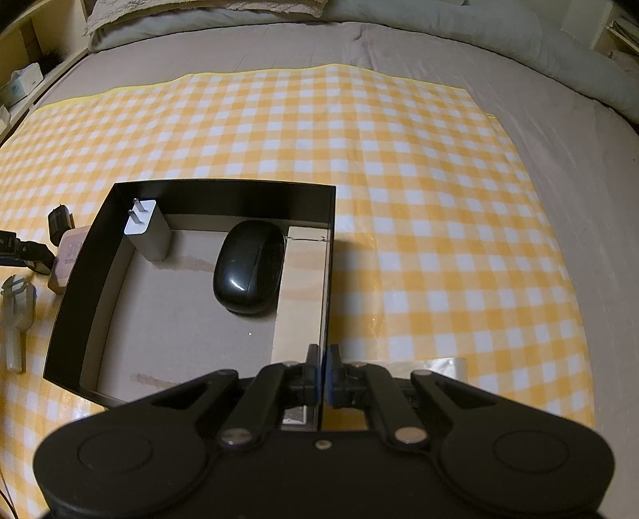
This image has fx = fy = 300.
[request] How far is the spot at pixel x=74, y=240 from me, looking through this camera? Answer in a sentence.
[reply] Measured from the camera, the spot at pixel x=74, y=240 is 237mm away.
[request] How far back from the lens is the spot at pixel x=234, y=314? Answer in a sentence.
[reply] The picture puts the spot at pixel x=234, y=314 at a depth of 231mm.
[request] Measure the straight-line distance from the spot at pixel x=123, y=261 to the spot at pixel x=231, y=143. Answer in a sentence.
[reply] The Euclidean distance from the spot at pixel x=123, y=261 to the spot at pixel x=231, y=143 measures 191mm.
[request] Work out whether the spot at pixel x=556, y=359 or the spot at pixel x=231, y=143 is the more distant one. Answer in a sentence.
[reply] Between the spot at pixel x=231, y=143 and the spot at pixel x=556, y=359, the one that lies farther from the camera is the spot at pixel x=231, y=143.
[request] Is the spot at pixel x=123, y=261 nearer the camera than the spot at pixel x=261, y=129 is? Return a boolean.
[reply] true
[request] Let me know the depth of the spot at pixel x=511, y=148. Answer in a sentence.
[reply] The estimated depth of the spot at pixel x=511, y=148 from the camera is 369mm.
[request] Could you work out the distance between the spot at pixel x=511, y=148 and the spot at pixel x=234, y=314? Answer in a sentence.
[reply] The estimated distance from the spot at pixel x=234, y=314 to the spot at pixel x=511, y=148 is 453mm.
